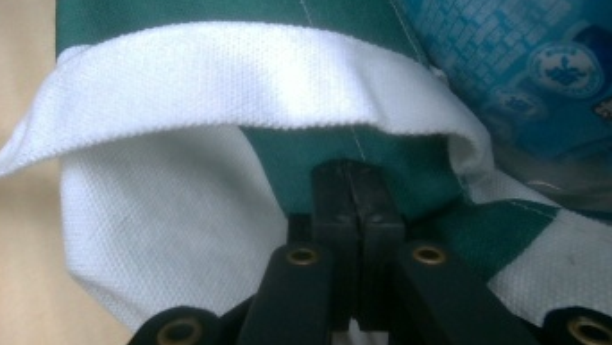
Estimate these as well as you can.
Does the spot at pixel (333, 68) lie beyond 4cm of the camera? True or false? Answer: True
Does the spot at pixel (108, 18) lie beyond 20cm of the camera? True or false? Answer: False
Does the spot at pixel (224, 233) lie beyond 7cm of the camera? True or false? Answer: True
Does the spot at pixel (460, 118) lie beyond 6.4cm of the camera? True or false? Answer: True
